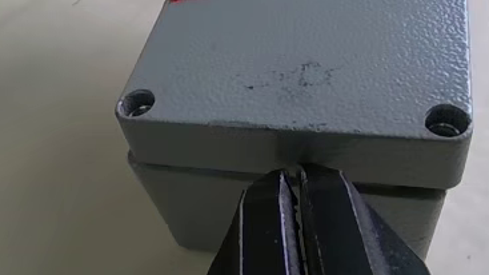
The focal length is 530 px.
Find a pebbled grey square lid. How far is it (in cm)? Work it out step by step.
Location: (313, 40)
Opposite edges: (154, 28), (467, 54)
Size in the image = √((467 − 154)² + (54 − 28)²) = 314 px
Real size ≈ 6.8 cm
Depth = focal length × real size ÷ size in the image = 530 × 6.8 ÷ 314 = 11.5 cm
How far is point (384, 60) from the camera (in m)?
0.103
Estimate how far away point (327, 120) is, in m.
0.097
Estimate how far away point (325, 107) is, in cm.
9.9
